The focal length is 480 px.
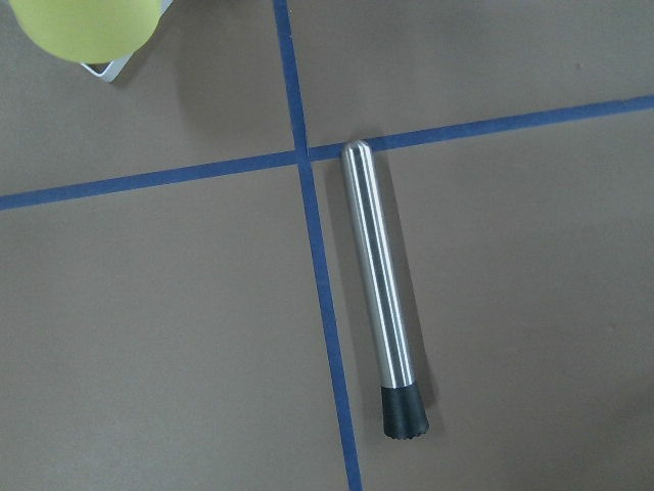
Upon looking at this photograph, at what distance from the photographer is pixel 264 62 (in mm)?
342

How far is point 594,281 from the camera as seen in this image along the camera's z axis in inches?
13.84

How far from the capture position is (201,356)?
352mm

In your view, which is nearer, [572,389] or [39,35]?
[39,35]

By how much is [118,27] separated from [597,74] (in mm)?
321

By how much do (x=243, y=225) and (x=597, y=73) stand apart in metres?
0.280

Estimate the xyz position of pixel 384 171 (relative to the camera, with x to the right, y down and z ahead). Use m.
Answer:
(0.042, -0.056, 0.347)

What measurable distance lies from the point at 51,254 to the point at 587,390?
41.0 cm

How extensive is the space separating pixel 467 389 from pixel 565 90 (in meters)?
0.230

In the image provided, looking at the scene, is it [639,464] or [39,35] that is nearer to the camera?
[39,35]

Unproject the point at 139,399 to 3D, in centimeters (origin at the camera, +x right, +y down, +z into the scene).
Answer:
(-14.0, 11.2, 35.3)

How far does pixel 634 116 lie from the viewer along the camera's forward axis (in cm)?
34.6

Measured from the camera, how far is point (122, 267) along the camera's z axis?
1.144 feet

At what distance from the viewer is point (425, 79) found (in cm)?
34.4

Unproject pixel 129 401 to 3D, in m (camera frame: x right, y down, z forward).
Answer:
(-0.148, 0.114, 0.353)

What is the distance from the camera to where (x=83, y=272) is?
34.9 centimetres

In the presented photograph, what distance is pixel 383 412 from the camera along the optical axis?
1.124ft

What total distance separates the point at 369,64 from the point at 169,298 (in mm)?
224

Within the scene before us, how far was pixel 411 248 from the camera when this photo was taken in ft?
1.148

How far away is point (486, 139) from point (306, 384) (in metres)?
0.223

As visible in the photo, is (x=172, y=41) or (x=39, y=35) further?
(x=172, y=41)
